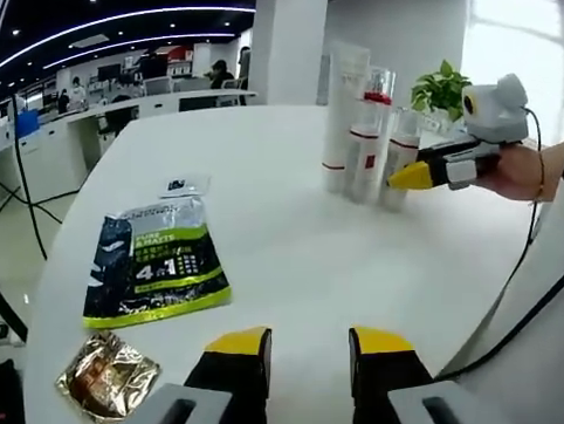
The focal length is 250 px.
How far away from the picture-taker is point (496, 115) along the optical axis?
0.166 metres

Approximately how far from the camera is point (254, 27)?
2.534 metres

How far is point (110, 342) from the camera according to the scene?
110mm

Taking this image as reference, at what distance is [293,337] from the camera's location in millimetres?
131

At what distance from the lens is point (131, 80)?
3.700 m

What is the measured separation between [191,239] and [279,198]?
0.378 feet

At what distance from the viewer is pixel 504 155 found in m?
0.174

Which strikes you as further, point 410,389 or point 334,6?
point 334,6

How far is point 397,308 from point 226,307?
4.56 inches

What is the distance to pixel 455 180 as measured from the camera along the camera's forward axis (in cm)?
20.7

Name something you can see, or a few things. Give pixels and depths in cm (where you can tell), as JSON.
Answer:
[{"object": "gold foil packet", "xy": [107, 374]}, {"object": "green-and-black pouch", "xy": [153, 268], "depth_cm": 17.2}]

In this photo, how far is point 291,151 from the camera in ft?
1.467

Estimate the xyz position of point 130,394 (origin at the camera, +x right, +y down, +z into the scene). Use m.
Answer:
(-0.084, 0.095, 0.085)

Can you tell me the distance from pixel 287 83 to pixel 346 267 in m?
2.828

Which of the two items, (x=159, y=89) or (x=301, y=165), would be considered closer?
(x=301, y=165)

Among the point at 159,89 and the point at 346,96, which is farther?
the point at 159,89

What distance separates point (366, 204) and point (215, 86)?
3408 millimetres

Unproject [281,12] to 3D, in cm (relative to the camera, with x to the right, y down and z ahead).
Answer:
(-6.9, -220.7, 208.2)
